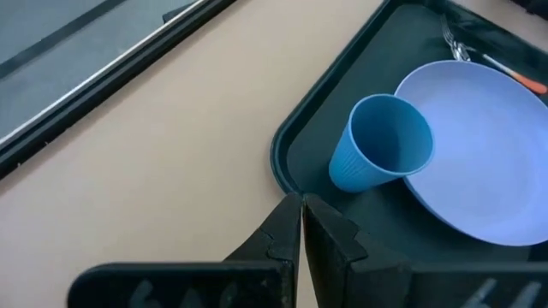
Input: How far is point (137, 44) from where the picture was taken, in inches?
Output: ~15.4 in
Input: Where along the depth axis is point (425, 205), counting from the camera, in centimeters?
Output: ~33.3 cm
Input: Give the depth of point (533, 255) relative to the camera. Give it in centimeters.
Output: ~35.2 cm
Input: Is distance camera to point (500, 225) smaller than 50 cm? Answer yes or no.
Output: yes
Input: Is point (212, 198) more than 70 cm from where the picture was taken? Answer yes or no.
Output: no
